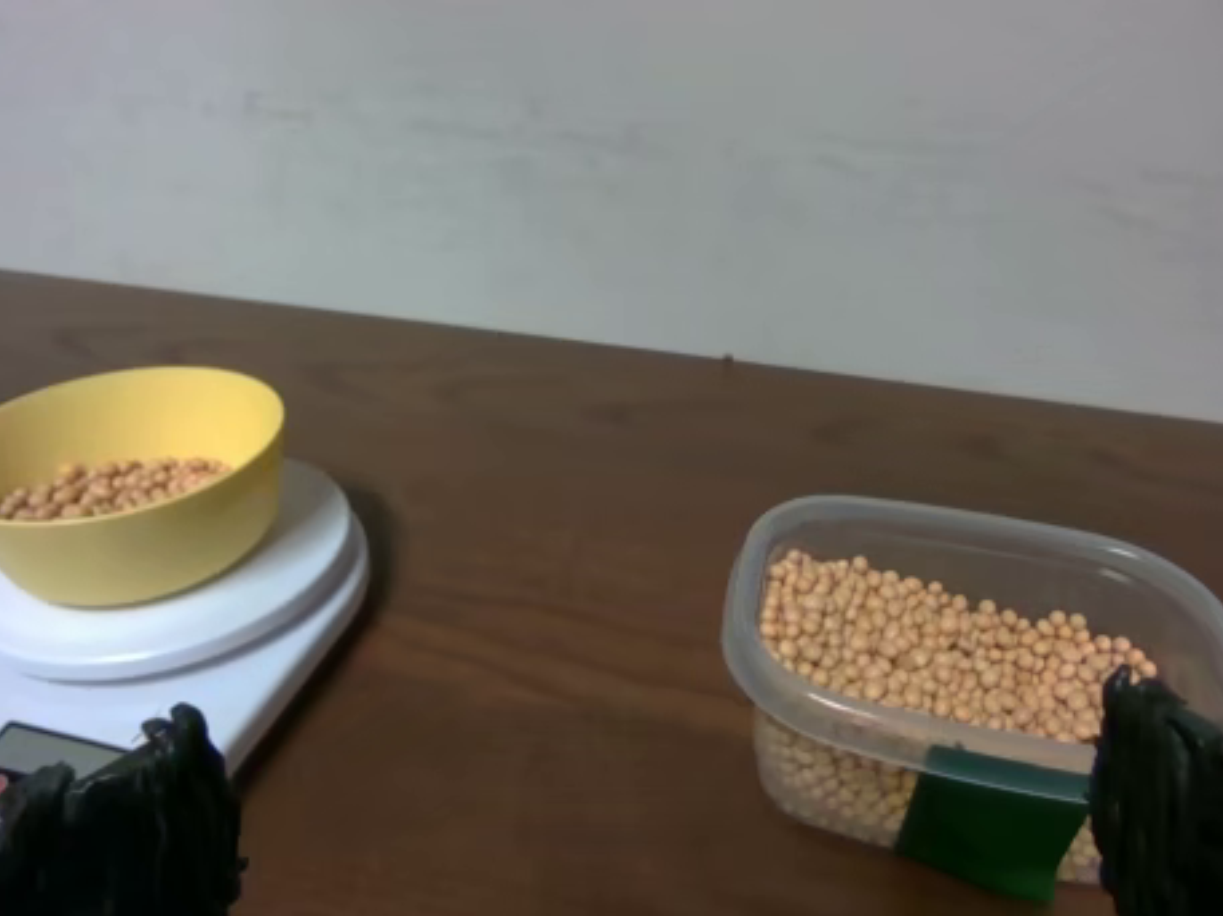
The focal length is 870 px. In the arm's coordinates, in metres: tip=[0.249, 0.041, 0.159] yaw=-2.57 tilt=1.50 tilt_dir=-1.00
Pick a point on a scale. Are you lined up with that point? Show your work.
Scale: at (194, 644)
Going straight down, the gripper lands: below the image
Gap right in the image ≈ -0.149 m
Gap up in the image ≈ 0.167 m
Image right, in the arm's axes = (cos(yaw), sin(yaw)) = (cos(-2.57), sin(-2.57)) = (-0.841, -0.541)
Image up, in the arm's axes = (-sin(yaw), cos(yaw)) = (0.541, -0.841)
Move = gap right · image right + gap up · image up = -0.149 · (-0.841, -0.541) + 0.167 · (0.541, -0.841) = (0.216, -0.060) m
Goal = tip + move = (0.249, 0.041) + (0.216, -0.060) = (0.465, -0.019) m
Distance to move = √(0.216² + (-0.060)²) = 0.224 m
Lined up (within 0.02 m)? 0.224 ≥ 0.02, so no
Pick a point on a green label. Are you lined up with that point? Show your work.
Green label: at (996, 818)
Going straight down, the gripper lands: below the image
Gap right in the image ≈ 0.108 m
Gap up in the image ≈ 0.105 m
Image right, in the arm's axes = (cos(yaw), sin(yaw)) = (cos(-2.57), sin(-2.57)) = (-0.841, -0.541)
Image up, in the arm's axes = (-sin(yaw), cos(yaw)) = (0.541, -0.841)
Move = gap right · image right + gap up · image up = 0.108 · (-0.841, -0.541) + 0.105 · (0.541, -0.841) = (-0.034, -0.147) m
Goal = tip + move = (0.249, 0.041) + (-0.034, -0.147) = (0.215, -0.106) m
Distance to move = √((-0.034)² + (-0.147)²) = 0.151 m
Lined up (within 0.02 m)? 0.151 ≥ 0.02, so no
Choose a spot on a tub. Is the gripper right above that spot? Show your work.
Tub: at (1184, 603)
Going straight down, the gripper lands: below the image
Gap right in the image ≈ 0.187 m
Gap up in the image ≈ 0.170 m
Image right, in the arm's axes = (cos(yaw), sin(yaw)) = (cos(-2.57), sin(-2.57)) = (-0.841, -0.541)
Image up, in the arm's axes = (-sin(yaw), cos(yaw)) = (0.541, -0.841)
Move = gap right · image right + gap up · image up = 0.187 · (-0.841, -0.541) + 0.170 · (0.541, -0.841) = (-0.065, -0.244) m
Goal = tip + move = (0.249, 0.041) + (-0.065, -0.244) = (0.184, -0.203) m
Distance to move = √((-0.065)² + (-0.244)²) = 0.253 m
Lined up (within 0.02 m)? 0.253 ≥ 0.02, so no
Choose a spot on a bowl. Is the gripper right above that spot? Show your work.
Bowl: at (113, 550)
Going straight down, the gripper lands: below the image
Gap right in the image ≈ -0.169 m
Gap up in the image ≈ 0.168 m
Image right, in the arm's axes = (cos(yaw), sin(yaw)) = (cos(-2.57), sin(-2.57)) = (-0.841, -0.541)
Image up, in the arm's axes = (-sin(yaw), cos(yaw)) = (0.541, -0.841)
Move = gap right · image right + gap up · image up = -0.169 · (-0.841, -0.541) + 0.168 · (0.541, -0.841) = (0.233, -0.050) m
Goal = tip + move = (0.249, 0.041) + (0.233, -0.050) = (0.482, -0.009) m
Distance to move = √(0.233² + (-0.050)²) = 0.238 m
Lined up (within 0.02 m)? 0.238 ≥ 0.02, so no
